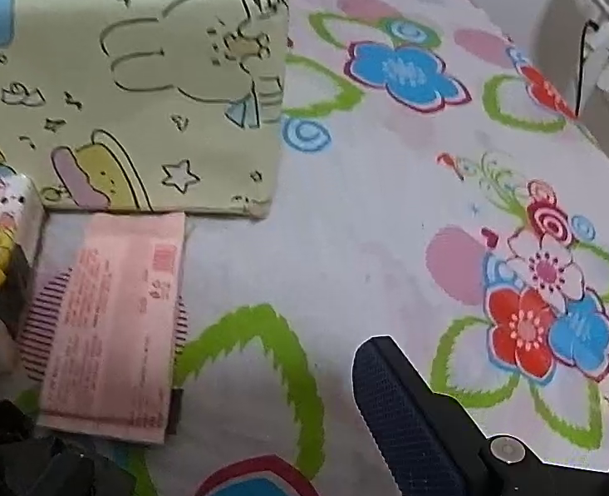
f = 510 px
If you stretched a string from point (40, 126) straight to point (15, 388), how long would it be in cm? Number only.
9.0

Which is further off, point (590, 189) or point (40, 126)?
point (590, 189)

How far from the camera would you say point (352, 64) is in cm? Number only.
30.1

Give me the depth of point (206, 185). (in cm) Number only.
18.7

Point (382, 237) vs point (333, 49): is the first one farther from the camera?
no

